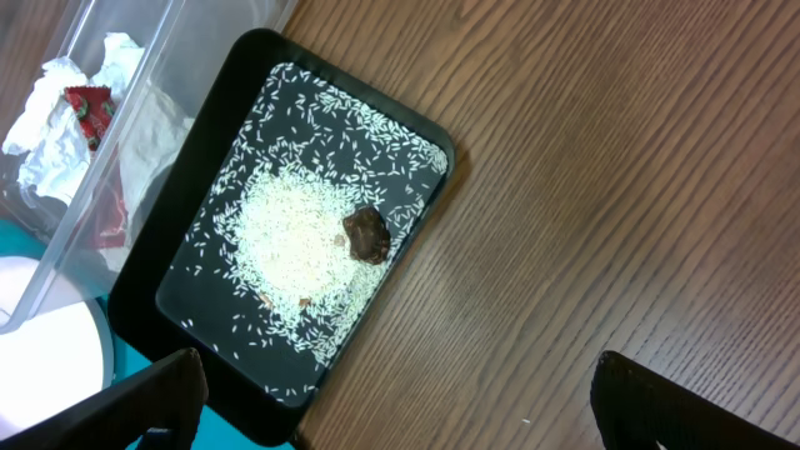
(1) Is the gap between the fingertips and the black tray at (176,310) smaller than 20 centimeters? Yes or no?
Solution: no
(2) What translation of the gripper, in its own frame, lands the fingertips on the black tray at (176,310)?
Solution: left: 19.7 centimeters; down: 14.9 centimeters; forward: 22.2 centimeters
